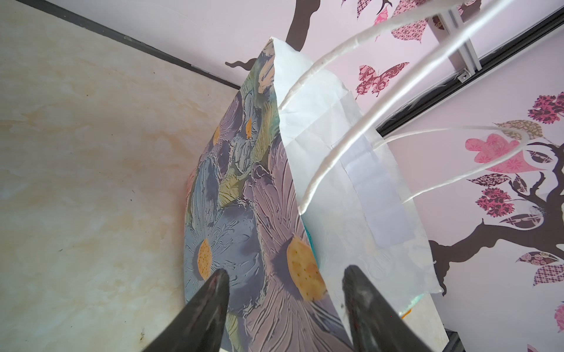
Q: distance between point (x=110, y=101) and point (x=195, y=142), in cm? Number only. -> 13.7
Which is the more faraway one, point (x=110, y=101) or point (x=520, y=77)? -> point (x=520, y=77)
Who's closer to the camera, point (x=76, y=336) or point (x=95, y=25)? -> point (x=76, y=336)
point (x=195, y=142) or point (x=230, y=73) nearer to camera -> point (x=195, y=142)
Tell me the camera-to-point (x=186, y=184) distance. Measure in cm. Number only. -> 33.8
